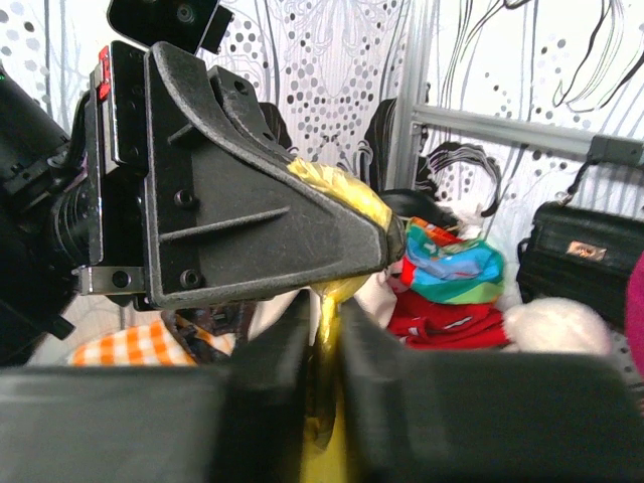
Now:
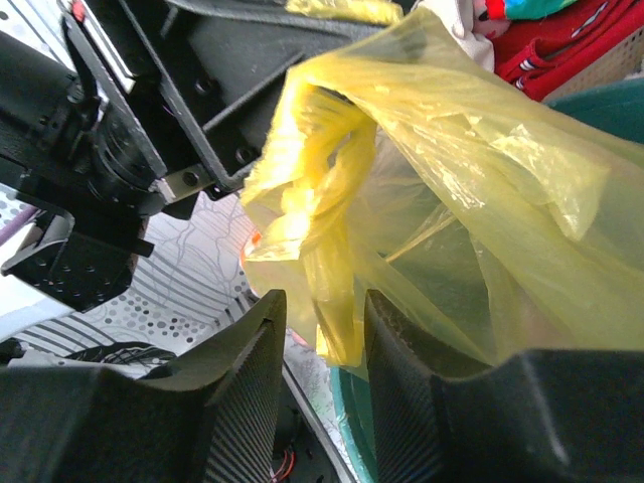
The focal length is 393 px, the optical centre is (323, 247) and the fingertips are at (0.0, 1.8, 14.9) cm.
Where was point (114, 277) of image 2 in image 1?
[13, 350]
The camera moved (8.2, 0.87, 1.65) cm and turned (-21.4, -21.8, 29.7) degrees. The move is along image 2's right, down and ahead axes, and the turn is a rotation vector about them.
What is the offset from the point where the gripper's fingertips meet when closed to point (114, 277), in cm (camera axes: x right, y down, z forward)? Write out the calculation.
Match in image 1: (13, 350)
Lens distortion: small
Corrected for the turn = (13, 350) rotated by (21.4, 21.8, -29.7) degrees = (250, 276)
Disparity in x = 250 - 114 = 136 px
Pixels from centre = 250 - 323 = -73 px
Depth = (focal length * move right - pixels from centre * move ahead) / disparity = (393 * 8.2 - (-73) * 1.65) / 136 = (3222.6 - (-120.45)) / 136 = 3343.05 / 136 = 24.6 cm
Right of the camera: about -13.3 cm
Down from the camera: about 1.9 cm
From the fingertips = (right, down, depth) - fingertips = (-13.3, 1.9, 24.6) - (0.0, 1.8, 14.9) = (-13.3, 0.1, 9.7) cm
Is that point where the fingertips would close? no
